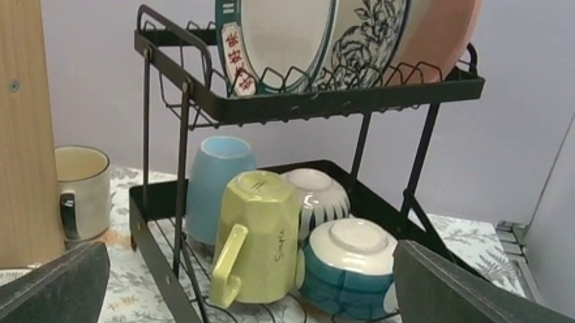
**Toward the yellow-green mug seen at (260, 266), how far does the cream mug seen at (84, 168) need to go in each camera direction: left/right, up/down, forward/back? In inches, please.**
8 in right / 4 in down / 5 in back

**Is the yellow-green mug seen at (260, 266) too wide for the fingers, given they open to 2 in? Write 1 for yes and 0 for no.**
1

